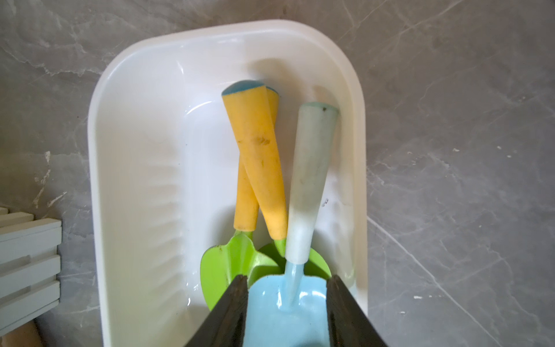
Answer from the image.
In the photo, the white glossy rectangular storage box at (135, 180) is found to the left of the gripper.
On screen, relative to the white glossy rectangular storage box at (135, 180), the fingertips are lower.
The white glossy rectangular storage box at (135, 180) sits 144 mm from the camera.
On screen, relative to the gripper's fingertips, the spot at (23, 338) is lower.
